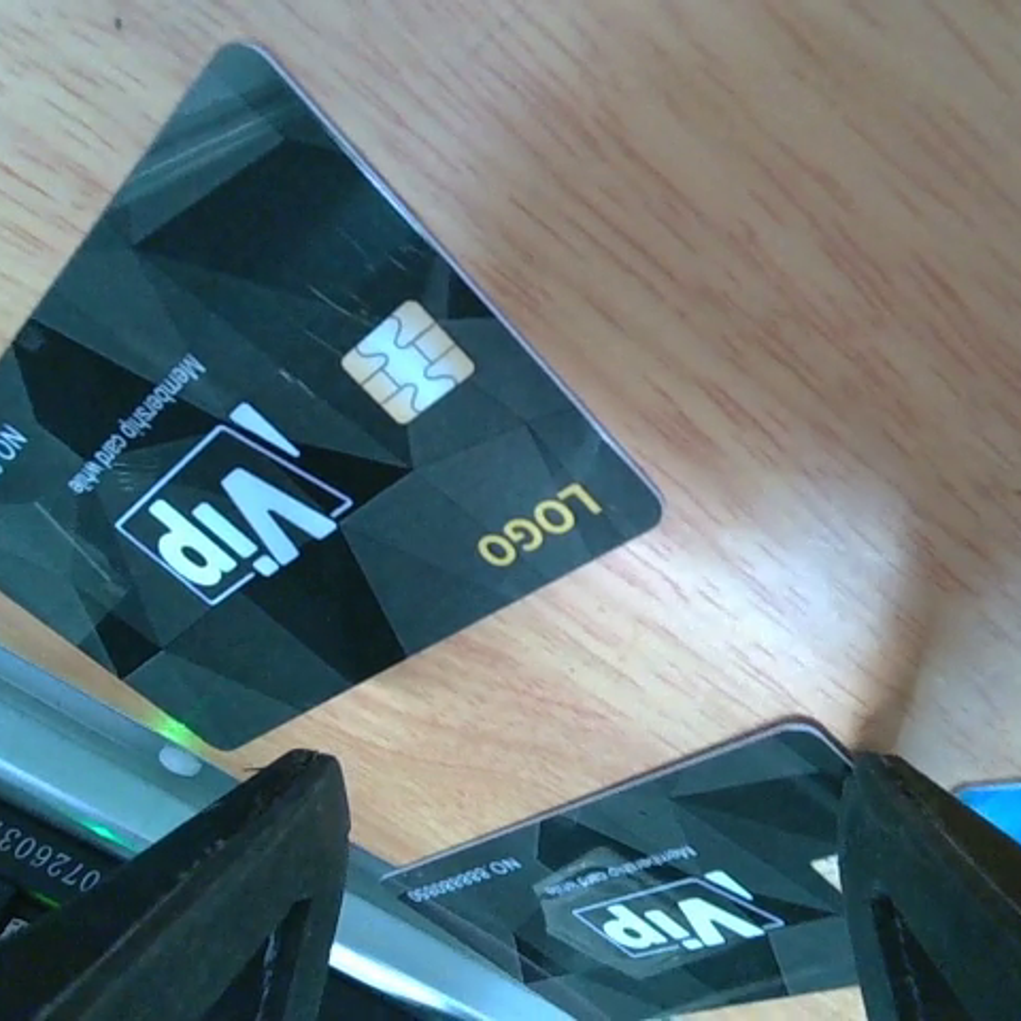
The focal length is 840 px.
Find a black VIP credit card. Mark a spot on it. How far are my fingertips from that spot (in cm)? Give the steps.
Where the fingertips would meet: at (592, 799), depth ≈ 9.5 cm
Black VIP credit card: at (264, 456), depth ≈ 8.7 cm
Forward = object depth − fingertip depth = 8.7 − 9.5 = -0.8 cm
Right of the fingertips ≈ -3.4 cm
Down from the fingertips ≈ -3.9 cm
Total distance = √(forward² + right² + down²) = √((-0.8)² + (-3.4)² + (-3.9)²) = 5.2 cm
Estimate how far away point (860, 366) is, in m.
0.068
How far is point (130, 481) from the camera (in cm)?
9.3
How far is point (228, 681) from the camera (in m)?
0.112
